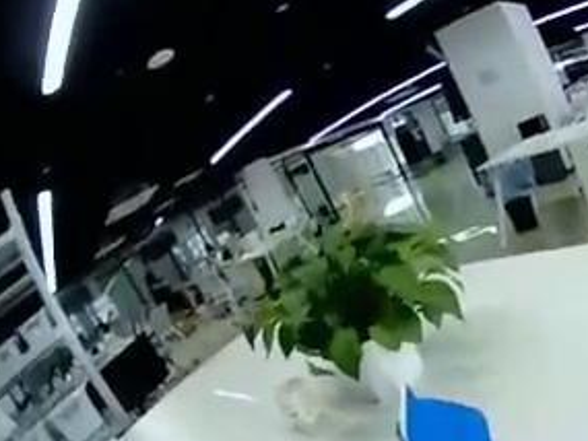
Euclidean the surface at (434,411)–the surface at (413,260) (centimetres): 56.9
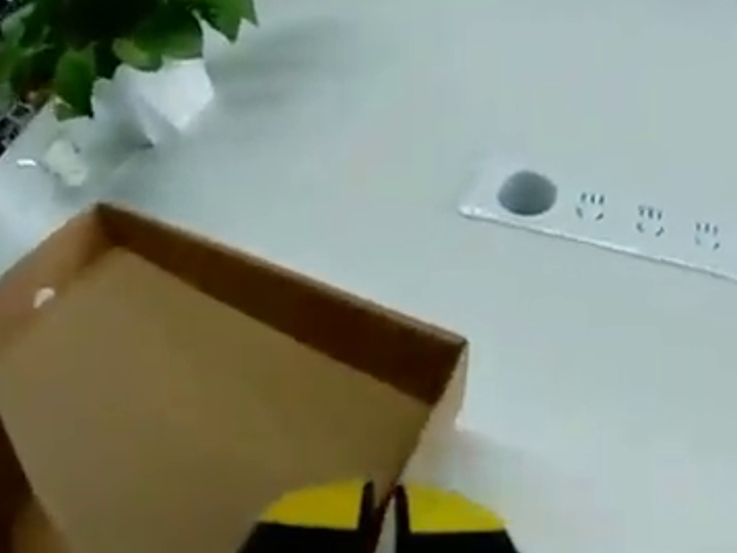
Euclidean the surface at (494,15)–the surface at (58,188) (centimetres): 70.2
